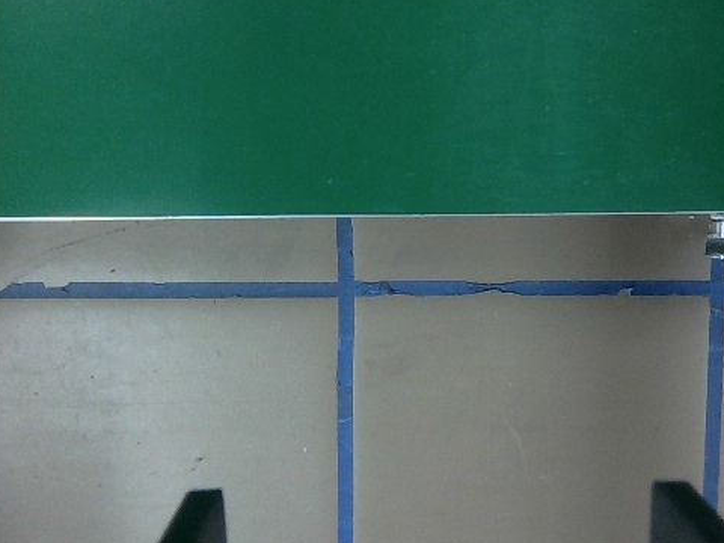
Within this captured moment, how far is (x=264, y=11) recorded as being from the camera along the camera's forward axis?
1.181 ft

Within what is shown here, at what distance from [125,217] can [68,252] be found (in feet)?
0.349

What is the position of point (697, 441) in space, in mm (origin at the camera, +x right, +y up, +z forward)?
(219, -111, 452)

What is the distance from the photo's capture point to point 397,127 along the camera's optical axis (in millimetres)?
363

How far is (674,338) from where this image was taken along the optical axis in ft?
1.463

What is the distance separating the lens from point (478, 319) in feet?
1.471

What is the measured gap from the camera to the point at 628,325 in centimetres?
44.6

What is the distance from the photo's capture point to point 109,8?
36.2cm

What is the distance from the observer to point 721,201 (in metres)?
0.362

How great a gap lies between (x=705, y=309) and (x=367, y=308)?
0.218 metres

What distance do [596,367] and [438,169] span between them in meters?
0.183

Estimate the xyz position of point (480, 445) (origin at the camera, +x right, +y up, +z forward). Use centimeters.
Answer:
(7.7, -11.3, 45.7)

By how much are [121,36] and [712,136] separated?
1.035 ft

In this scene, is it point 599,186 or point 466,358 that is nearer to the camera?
point 599,186

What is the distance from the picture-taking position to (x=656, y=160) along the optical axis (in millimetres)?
361

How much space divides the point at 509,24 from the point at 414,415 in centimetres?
24.7

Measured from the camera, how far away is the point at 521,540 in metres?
0.463

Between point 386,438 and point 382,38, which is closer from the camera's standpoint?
point 382,38

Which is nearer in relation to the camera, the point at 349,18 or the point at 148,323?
the point at 349,18

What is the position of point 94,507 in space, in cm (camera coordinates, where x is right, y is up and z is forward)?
(-17.5, -15.4, 46.8)

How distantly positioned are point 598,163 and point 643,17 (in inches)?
3.16
